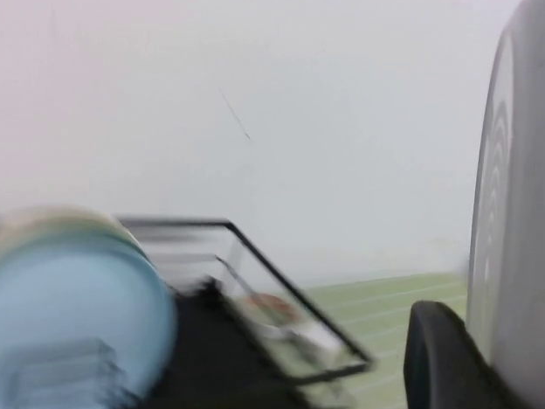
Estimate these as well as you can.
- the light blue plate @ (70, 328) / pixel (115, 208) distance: 8.1 inches
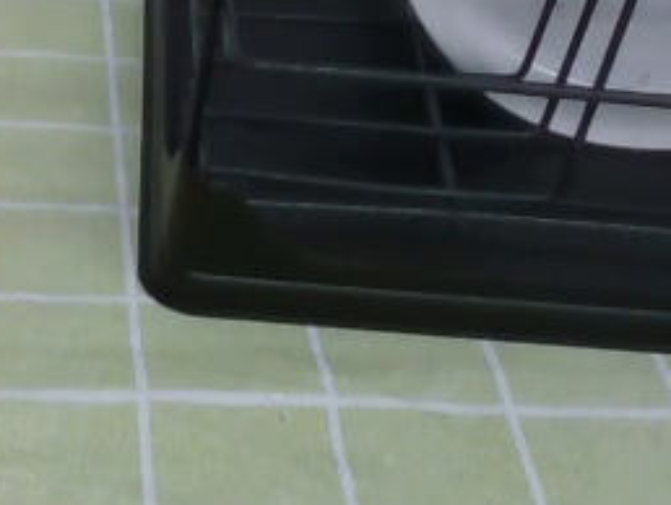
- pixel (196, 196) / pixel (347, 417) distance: 2.9 inches
